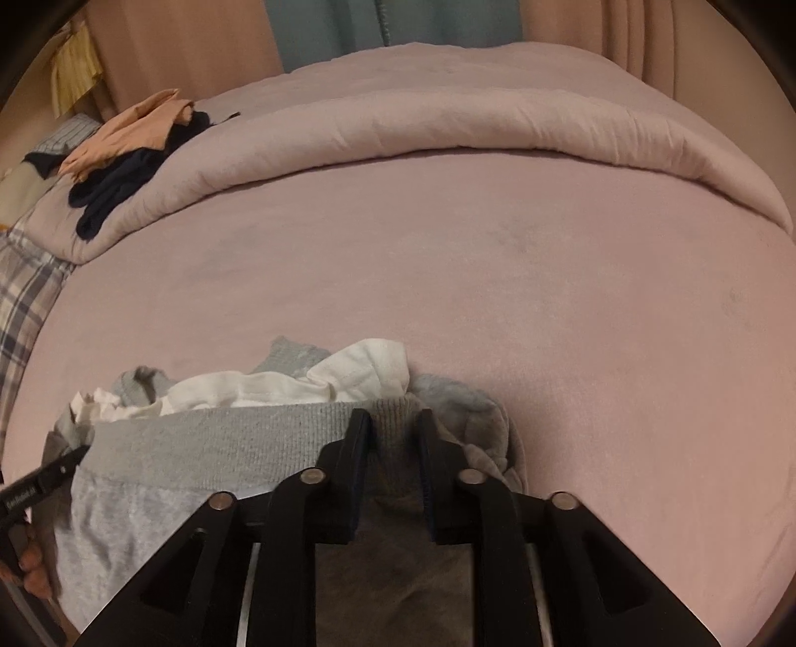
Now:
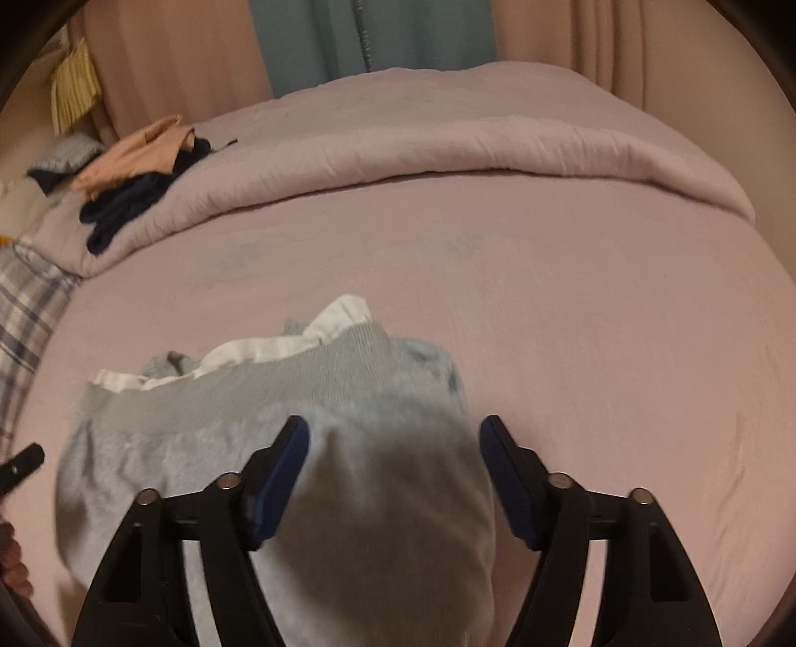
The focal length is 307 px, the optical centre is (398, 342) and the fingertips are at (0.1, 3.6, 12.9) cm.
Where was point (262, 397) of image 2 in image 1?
[246, 461]
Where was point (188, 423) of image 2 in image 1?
[151, 475]
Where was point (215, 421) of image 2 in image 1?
[181, 483]
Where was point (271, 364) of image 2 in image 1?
[259, 413]
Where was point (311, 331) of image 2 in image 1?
[319, 374]
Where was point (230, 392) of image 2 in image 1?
[202, 447]
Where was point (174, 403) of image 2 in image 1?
[135, 445]
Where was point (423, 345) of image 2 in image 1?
[468, 392]
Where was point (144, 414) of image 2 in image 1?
[106, 453]
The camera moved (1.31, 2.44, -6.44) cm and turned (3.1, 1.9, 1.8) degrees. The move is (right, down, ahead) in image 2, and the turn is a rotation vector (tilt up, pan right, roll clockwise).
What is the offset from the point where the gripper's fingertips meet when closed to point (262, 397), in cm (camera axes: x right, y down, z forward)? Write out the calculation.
In image 1: (246, 461)
Lens distortion: too large to triangulate
Depth by eye ≈ 16.8 cm
Right of the camera ≈ -8.1 cm
Down from the camera ≈ 3.3 cm
Offset = (right, down, depth) - fingertips = (-8.1, 3.3, 16.8) - (0.1, 3.6, 12.9) = (-8.2, -0.3, 3.9) cm
Between the fingers? no
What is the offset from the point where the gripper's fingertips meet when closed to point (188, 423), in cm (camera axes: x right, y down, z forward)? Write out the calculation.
In image 1: (151, 475)
Lens distortion: too large to triangulate
Depth by eye ≈ 16.6 cm
Right of the camera ≈ -14.1 cm
Down from the camera ≈ 5.4 cm
Offset = (right, down, depth) - fingertips = (-14.1, 5.4, 16.6) - (0.1, 3.6, 12.9) = (-14.2, 1.8, 3.7) cm
Between the fingers? no
